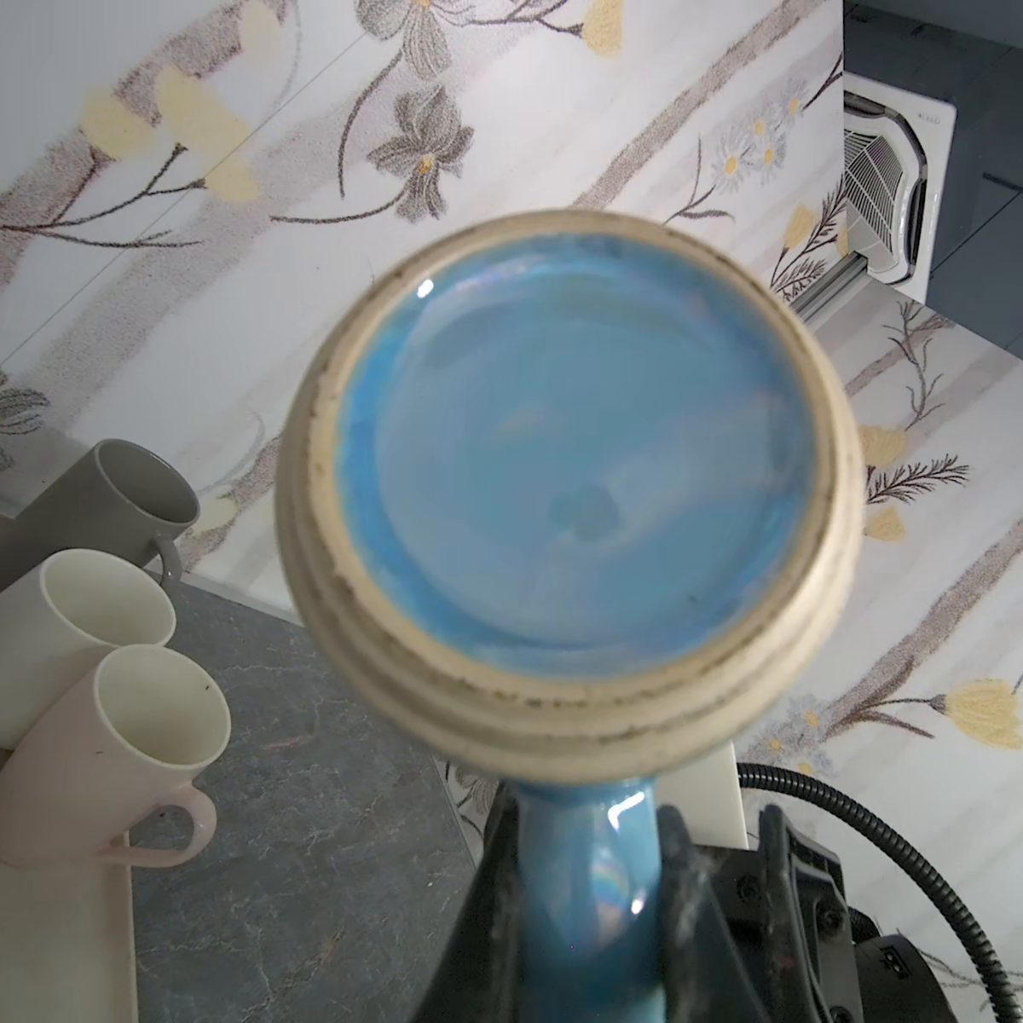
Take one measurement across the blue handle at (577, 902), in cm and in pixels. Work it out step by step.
Actual size ≈ 1.6 cm
Edges: (524, 904), (657, 900)
Size in the image = sqrt((657 - 524)^2 + (904 - 900)^2) = 133 px
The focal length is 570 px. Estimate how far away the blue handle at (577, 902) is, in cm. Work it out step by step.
Distance = focal length * actual size / size in the image = 570 * 1.6 / 133 = 6.9 cm
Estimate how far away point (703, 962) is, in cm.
6.2
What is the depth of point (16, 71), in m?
0.360
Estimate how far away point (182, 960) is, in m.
0.353
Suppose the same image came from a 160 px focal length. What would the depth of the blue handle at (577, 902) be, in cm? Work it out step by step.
Distance = focal length * actual size / size in the image = 160 * 1.6 / 133 = 1.9 cm
